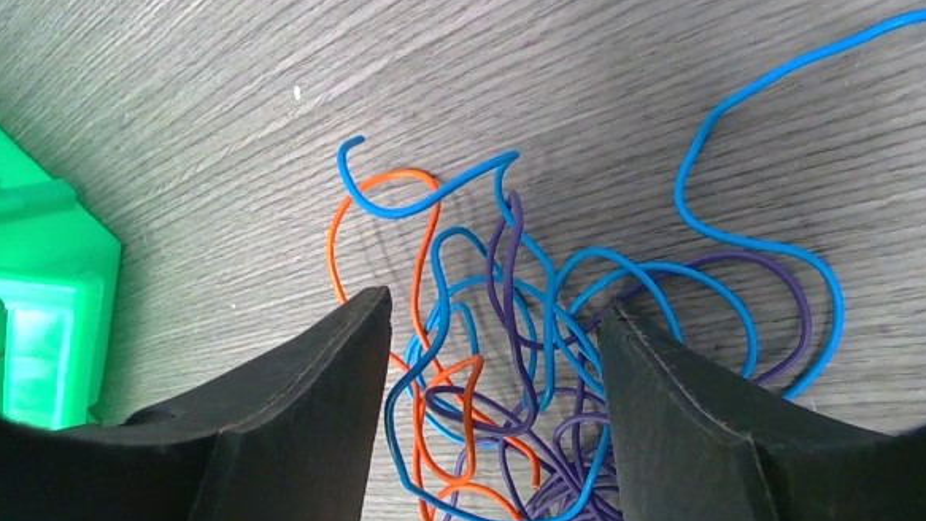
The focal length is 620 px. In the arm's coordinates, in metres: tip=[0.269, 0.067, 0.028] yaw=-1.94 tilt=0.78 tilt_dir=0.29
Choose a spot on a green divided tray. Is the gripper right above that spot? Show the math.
Green divided tray: at (54, 256)
Spot straight below the gripper: (511, 296)
Error right in the image: about -0.186 m
Error up in the image: about -0.016 m, ignoring height (the point only appears above the landing spot because of the viewpoint)
Image right, in the arm's axes = (cos(yaw), sin(yaw)) = (cos(-1.94), sin(-1.94)) = (-0.361, -0.933)
Image up, in the arm's axes = (-sin(yaw), cos(yaw)) = (0.933, -0.361)
Move = error right * image right + error up * image up = -0.186 * (-0.361, -0.933) + (-0.016) * (0.933, -0.361) = (0.052, 0.179) m
New position = tip + move = (0.269, 0.067) + (0.052, 0.179) = (0.321, 0.246) m
Distance to move = sqrt(0.052^2 + 0.179^2) = 0.186 m
Lined up (within 0.02 m)? 0.186 >= 0.02, so no
